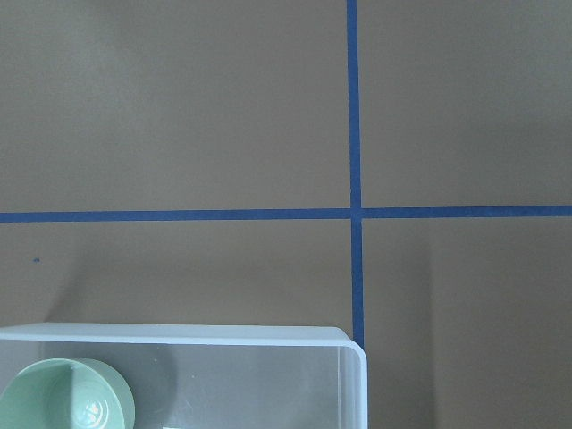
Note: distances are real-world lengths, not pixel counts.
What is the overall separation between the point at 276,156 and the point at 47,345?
0.290 m

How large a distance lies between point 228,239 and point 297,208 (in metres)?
0.072

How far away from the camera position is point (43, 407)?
15.74 inches

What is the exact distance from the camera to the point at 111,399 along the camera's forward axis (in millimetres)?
395

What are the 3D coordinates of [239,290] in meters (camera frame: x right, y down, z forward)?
(-0.045, 0.069, 0.393)

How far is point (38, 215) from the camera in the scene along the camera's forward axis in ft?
1.372

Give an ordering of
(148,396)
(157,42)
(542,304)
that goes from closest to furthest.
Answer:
1. (542,304)
2. (148,396)
3. (157,42)

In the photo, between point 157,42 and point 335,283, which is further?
point 157,42

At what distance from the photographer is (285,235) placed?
0.393 metres

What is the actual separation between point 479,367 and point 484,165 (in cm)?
18.1

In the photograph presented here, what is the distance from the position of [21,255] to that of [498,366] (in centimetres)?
46.6

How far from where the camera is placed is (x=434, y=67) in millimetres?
393

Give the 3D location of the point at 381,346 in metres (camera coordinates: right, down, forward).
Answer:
(0.086, 0.117, 0.376)

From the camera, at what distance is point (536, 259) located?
0.369 metres

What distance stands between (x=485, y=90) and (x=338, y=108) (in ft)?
0.449

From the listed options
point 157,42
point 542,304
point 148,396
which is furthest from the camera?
point 157,42

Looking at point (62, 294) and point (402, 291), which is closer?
point (402, 291)

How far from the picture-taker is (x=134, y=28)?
426mm

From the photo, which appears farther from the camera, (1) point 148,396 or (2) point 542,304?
(1) point 148,396

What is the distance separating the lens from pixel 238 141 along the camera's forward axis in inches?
15.95

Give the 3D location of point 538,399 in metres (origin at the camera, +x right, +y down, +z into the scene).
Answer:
(0.219, 0.159, 0.359)

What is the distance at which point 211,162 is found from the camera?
0.406m

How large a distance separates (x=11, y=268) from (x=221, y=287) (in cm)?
21.7
